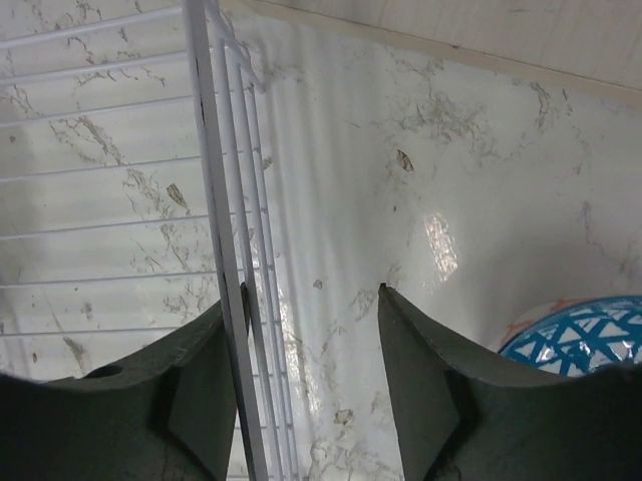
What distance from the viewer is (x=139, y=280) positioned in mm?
238

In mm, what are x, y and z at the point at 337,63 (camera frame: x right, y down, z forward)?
(9, -90, 198)

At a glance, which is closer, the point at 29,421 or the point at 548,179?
the point at 29,421

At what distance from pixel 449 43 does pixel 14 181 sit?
258mm

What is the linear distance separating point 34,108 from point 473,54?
24.1cm

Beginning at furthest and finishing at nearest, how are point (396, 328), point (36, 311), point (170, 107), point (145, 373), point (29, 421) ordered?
point (36, 311), point (170, 107), point (396, 328), point (145, 373), point (29, 421)

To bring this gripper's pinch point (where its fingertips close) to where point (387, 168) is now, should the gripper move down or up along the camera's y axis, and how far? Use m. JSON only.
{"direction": "up", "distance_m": 0.058}

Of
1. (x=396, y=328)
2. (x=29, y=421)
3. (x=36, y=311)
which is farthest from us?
(x=36, y=311)

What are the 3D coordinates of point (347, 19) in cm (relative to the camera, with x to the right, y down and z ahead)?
(1.0, -7.7, 13.4)

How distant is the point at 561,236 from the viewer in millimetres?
196

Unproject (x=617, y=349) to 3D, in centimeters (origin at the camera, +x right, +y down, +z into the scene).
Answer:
(14.5, 5.2, 18.8)

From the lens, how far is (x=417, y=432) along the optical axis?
0.309 ft

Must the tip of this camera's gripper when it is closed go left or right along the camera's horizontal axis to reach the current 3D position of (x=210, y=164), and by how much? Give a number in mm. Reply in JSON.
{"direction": "left", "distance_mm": 23}

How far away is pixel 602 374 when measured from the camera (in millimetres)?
38

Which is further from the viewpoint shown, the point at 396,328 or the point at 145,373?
the point at 396,328

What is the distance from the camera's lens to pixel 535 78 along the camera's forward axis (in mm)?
127

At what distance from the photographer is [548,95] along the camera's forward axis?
0.19 meters

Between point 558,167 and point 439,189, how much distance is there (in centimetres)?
5.7

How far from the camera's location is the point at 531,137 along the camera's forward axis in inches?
7.48

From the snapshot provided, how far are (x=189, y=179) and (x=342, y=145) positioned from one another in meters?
0.09

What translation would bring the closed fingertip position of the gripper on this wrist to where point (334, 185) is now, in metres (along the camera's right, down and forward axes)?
(0.010, -0.050, 0.060)

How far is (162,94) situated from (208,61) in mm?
145

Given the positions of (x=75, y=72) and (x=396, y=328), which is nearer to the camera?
(x=396, y=328)

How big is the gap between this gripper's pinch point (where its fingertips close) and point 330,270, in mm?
69

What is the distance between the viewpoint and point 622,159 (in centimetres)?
18.5

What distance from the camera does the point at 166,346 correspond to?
0.09 meters

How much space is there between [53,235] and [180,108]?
0.381 ft
